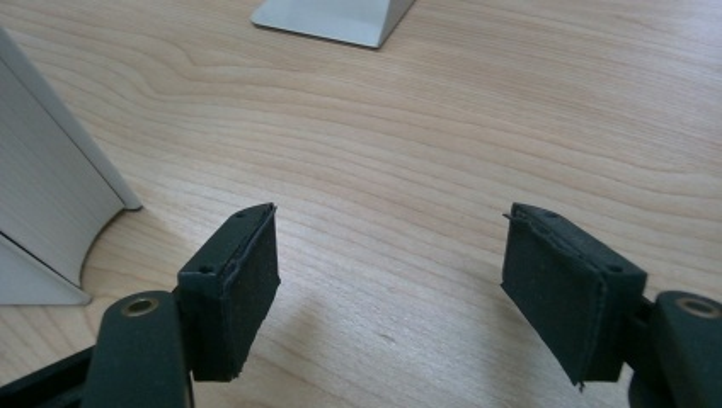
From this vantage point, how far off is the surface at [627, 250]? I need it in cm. about 11.5 cm
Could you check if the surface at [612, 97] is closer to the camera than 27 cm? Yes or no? yes
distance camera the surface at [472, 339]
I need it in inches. about 4.1 in
